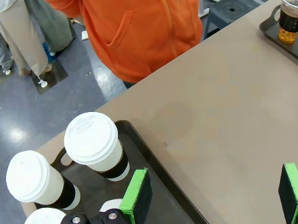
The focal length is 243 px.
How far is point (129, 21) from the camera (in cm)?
61.6
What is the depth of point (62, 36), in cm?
196.9
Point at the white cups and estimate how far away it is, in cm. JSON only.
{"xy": [97, 144], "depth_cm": 36.5}
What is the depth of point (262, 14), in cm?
72.8
